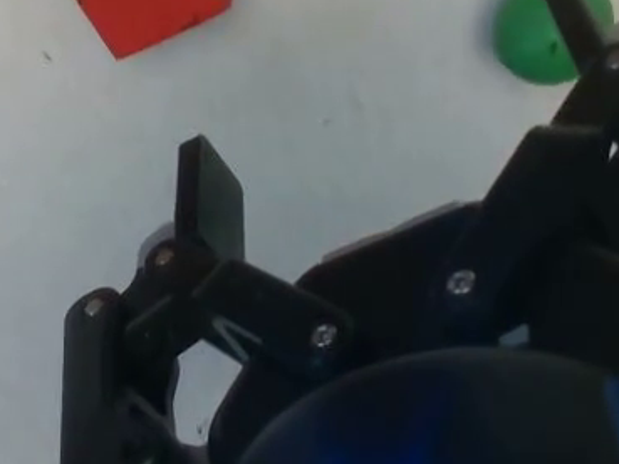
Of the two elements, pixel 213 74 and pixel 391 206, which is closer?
pixel 213 74

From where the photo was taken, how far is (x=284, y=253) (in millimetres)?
502

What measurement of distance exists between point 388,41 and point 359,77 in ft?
0.069

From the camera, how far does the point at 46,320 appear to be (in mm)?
541

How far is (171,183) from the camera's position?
0.478m

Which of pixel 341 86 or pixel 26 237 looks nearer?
pixel 341 86

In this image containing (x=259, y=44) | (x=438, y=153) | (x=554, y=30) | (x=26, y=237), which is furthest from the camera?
(x=26, y=237)

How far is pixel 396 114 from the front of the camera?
17.64 inches

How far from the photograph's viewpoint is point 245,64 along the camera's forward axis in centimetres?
43.5

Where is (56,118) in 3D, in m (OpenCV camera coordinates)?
(-0.115, -0.052, 0.457)

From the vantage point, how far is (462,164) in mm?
463

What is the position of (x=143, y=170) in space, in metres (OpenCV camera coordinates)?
(-0.078, -0.029, 0.474)

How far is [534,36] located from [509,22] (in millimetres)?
12

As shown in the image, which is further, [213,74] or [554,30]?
[213,74]

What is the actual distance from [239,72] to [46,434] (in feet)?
0.918

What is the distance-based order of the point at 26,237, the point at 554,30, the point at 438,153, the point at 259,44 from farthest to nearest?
the point at 26,237 > the point at 438,153 > the point at 259,44 > the point at 554,30

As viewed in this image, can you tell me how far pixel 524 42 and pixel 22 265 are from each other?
27.7 centimetres

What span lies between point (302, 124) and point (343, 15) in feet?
0.184

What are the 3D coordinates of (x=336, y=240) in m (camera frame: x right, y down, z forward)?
(0.013, 0.004, 0.495)

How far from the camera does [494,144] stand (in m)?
0.456

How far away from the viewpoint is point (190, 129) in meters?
0.458

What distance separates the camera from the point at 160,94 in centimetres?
44.7
